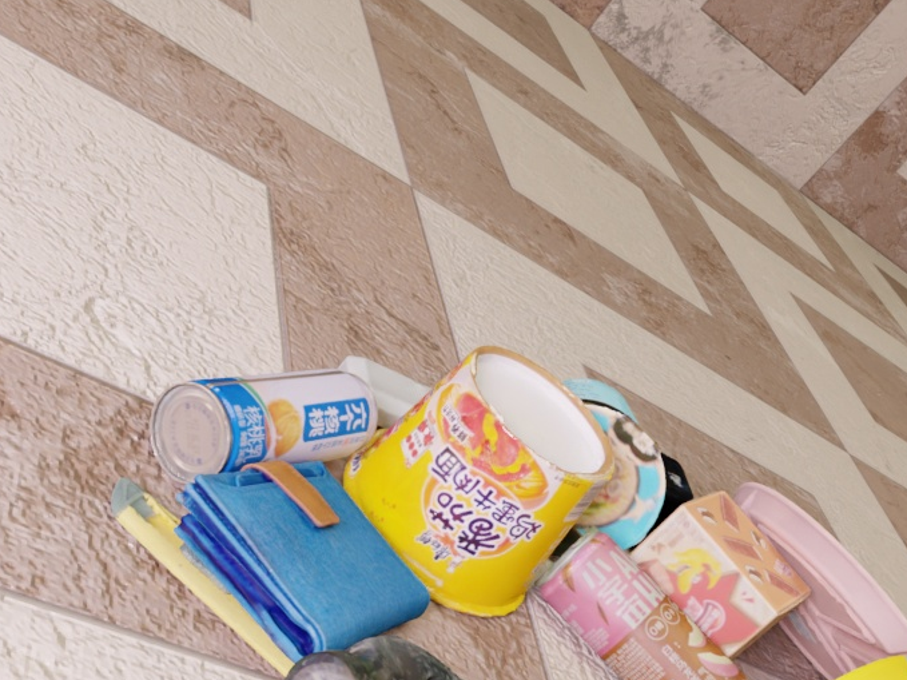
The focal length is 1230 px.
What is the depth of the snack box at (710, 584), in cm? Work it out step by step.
Edges: (673, 513), (773, 624)
True size ~ 10.1 cm
Apparent size = sqrt((773 - 673)**2 + (624 - 513)**2) = 149 px
Distance = focal length * true size / apparent size = 1230 * 10.1 / 149 = 83.4 cm
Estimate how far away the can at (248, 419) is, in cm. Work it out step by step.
Edges: (150, 437), (376, 403)
True size ~ 12.4 cm
Apparent size = sqrt((376 - 150)**2 + (437 - 403)**2) = 229 px
Distance = focal length * true size / apparent size = 1230 * 12.4 / 229 = 66.6 cm
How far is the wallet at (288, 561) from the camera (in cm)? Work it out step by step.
Edges: (222, 472), (368, 637)
True size ~ 11.0 cm
Apparent size = sqrt((368 - 222)**2 + (637 - 472)**2) = 220 px
Distance = focal length * true size / apparent size = 1230 * 11.0 / 220 = 61.5 cm
